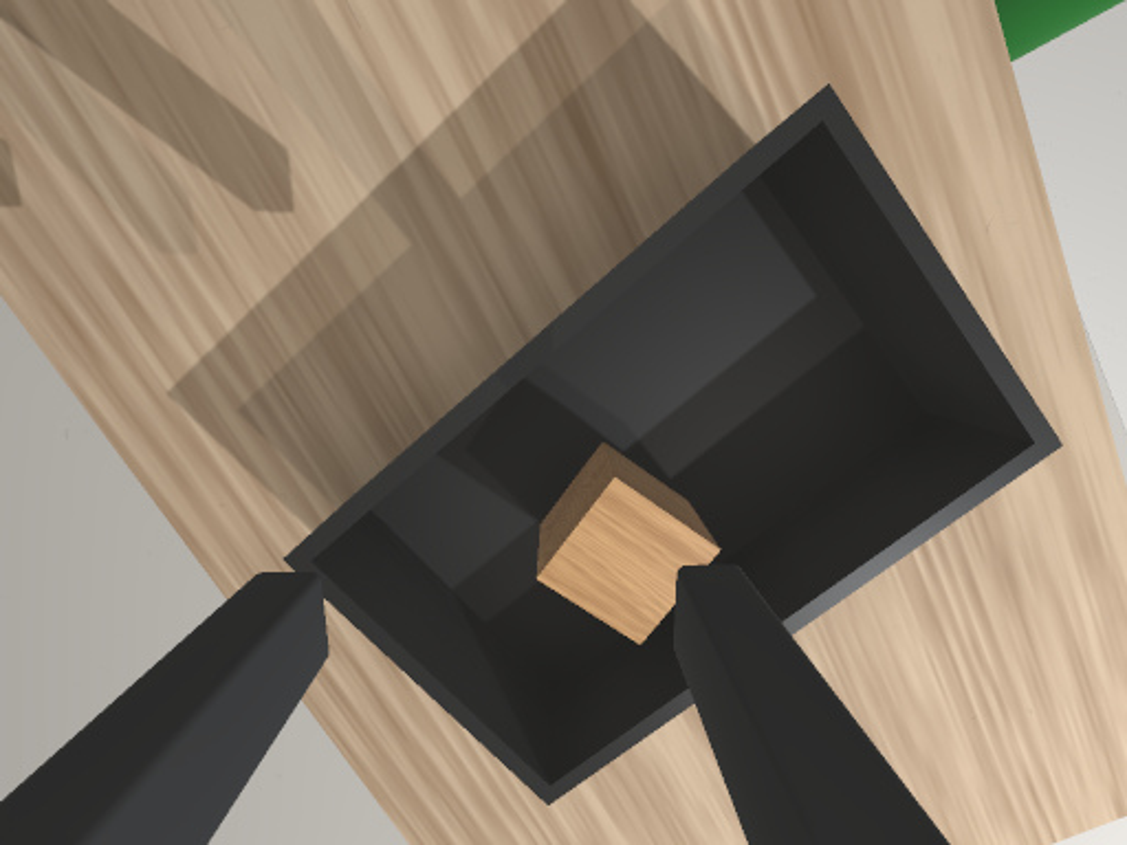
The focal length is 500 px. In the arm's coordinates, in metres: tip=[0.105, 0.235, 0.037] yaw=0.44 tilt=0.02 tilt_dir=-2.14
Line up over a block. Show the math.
Block: pixel (621, 544)
Spot straight below the gripper: (529, 460)
Error right in the picture ≈ 0.033 m
Error up in the picture ≈ -0.016 m
Picture right, in the arm's axes = (cos(yaw), sin(yaw)) = (cos(0.44), sin(0.44)) = (0.905, 0.426)
Picture up, in the arm's axes = (-sin(yaw), cos(yaw)) = (-0.426, 0.905)
Move = error right · picture right + error up · picture up = 0.033 · (0.905, 0.426) + (-0.016) · (-0.426, 0.905) = (0.037, 0.000) m
Goal = tip + move = (0.105, 0.235) + (0.037, 0.000) = (0.142, 0.235) m
Distance to move = √(0.037² + 0.000²) = 0.037 m
Lined up to begin with (within 0.02 m)? 0.037 ≥ 0.02, so no
